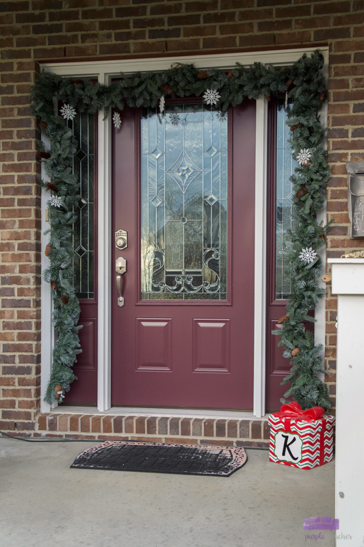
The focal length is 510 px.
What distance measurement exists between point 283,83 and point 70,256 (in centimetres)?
181

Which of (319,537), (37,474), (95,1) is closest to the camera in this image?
(319,537)

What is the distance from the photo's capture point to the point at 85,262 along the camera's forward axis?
11.9 feet

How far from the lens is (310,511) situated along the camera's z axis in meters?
2.41

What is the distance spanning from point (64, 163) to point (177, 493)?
2.21m

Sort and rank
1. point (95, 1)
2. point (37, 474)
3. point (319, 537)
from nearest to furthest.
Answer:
point (319, 537) < point (37, 474) < point (95, 1)

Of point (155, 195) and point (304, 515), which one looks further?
point (155, 195)

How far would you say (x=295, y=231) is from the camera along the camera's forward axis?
329cm

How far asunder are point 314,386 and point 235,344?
1.95ft

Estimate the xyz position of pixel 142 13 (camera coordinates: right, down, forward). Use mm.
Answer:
(-257, -1701, 3357)

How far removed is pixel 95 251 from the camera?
360 cm

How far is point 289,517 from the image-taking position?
7.72ft

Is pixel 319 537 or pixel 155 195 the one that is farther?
pixel 155 195

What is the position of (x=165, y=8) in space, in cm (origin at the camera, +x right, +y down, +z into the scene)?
(-10, -172, 333)

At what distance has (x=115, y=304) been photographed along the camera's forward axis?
360 centimetres

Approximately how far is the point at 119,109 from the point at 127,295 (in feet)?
4.21

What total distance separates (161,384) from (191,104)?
6.35 feet

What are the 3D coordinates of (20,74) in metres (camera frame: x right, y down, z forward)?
(-1.08, -1.34, 3.46)

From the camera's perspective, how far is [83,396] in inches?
143

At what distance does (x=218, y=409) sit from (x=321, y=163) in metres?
1.75

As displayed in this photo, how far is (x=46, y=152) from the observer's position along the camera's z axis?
345 cm

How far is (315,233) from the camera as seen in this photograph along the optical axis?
3197mm

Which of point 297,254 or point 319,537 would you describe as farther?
point 297,254
